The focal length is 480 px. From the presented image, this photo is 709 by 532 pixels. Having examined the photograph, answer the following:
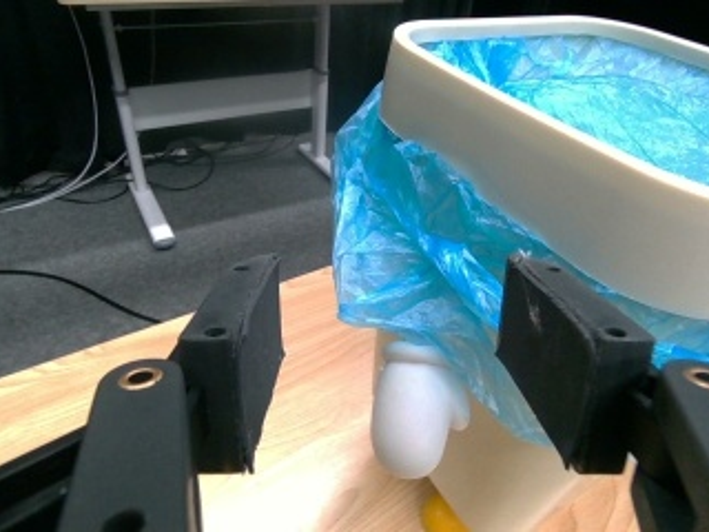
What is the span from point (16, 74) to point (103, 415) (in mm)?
1990

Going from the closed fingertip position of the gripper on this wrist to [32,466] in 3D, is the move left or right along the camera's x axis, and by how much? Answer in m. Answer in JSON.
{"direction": "left", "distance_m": 0.049}

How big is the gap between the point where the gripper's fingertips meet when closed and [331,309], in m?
0.395

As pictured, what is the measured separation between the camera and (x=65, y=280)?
139.0cm

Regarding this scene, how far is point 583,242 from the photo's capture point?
0.453 feet

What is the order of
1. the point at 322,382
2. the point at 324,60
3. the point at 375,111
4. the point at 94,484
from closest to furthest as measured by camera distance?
the point at 94,484 < the point at 375,111 < the point at 322,382 < the point at 324,60

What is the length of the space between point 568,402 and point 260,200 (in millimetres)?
1808

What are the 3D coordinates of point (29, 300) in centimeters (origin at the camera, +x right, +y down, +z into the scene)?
(-90.6, 9.6, 131.5)

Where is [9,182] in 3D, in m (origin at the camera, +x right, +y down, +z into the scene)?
(-1.268, -0.306, 1.731)

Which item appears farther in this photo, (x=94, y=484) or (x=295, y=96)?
(x=295, y=96)

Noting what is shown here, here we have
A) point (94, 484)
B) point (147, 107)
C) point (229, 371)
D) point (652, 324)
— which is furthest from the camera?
point (147, 107)

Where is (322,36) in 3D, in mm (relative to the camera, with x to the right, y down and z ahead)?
(-120, -858, 1792)

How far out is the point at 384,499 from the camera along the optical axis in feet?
1.170

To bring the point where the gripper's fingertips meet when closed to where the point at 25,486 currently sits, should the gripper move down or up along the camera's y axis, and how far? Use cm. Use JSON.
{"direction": "down", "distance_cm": 2.1}

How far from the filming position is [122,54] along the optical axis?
167.7 cm

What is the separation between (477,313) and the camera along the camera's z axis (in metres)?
0.150

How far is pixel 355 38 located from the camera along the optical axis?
7.006 ft

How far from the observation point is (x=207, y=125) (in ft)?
6.862

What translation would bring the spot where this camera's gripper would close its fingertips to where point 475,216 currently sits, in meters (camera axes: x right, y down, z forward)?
(0.033, -0.024, 0.048)

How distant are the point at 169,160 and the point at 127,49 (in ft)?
1.502

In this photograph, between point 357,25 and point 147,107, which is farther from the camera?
point 357,25

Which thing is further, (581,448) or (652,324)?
(652,324)

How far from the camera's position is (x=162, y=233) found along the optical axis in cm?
154.6

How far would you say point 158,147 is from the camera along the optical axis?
2025mm

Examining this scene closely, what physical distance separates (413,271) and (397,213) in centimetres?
2.6

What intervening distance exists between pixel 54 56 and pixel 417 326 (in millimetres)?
1914

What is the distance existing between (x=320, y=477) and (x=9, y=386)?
274mm
